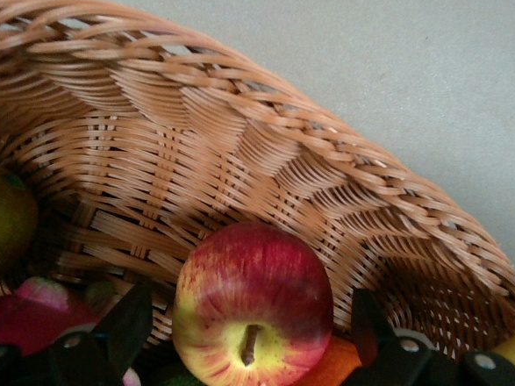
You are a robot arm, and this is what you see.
Suppose the apple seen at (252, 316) is centered in the frame; which way should the camera turn to center the orange fruit seen at (339, 360) instead, right or left?
right
Would the orange fruit seen at (339, 360) have to shift right in the image to move horizontally toward the apple?
no
